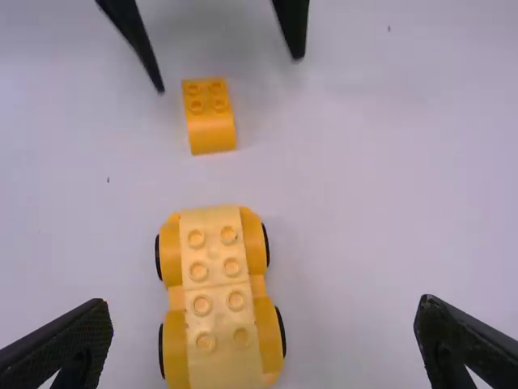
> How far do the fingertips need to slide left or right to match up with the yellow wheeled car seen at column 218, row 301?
left by 0.8in
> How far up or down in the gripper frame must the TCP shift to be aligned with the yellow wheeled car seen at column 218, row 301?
down by 1.4in
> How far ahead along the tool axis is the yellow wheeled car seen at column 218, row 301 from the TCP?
about 1.6in
